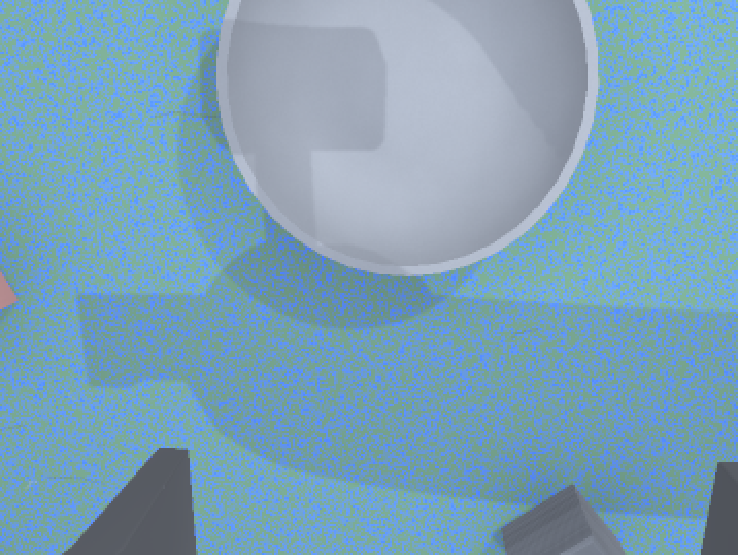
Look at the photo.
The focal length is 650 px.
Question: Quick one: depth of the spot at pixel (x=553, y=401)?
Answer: Estimated at 23.3 centimeters.

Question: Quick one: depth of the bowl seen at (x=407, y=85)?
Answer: Estimated at 20.5 centimeters.

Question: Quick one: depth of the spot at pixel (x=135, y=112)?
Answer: Estimated at 21.9 centimeters.

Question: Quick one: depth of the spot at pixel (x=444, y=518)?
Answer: Estimated at 25.0 centimeters.

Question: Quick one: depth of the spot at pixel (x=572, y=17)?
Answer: Estimated at 17.8 centimeters.

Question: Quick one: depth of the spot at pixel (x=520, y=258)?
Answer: Estimated at 22.1 centimeters.

